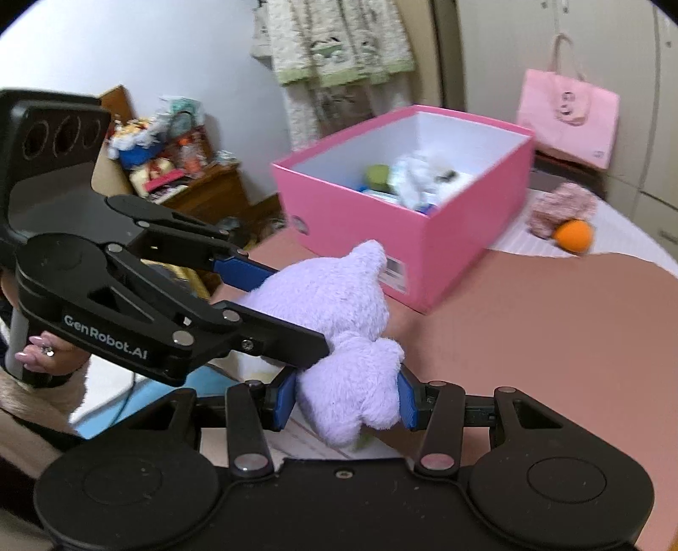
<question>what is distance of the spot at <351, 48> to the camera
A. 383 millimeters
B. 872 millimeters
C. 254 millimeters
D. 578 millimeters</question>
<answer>B</answer>
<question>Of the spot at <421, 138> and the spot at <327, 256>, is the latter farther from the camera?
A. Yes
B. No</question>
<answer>B</answer>
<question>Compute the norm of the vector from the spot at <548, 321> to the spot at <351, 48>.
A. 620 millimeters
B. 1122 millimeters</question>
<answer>B</answer>
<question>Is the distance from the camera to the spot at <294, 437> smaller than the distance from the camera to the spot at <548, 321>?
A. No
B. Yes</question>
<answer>B</answer>
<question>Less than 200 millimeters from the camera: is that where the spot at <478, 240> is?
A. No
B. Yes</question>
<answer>A</answer>
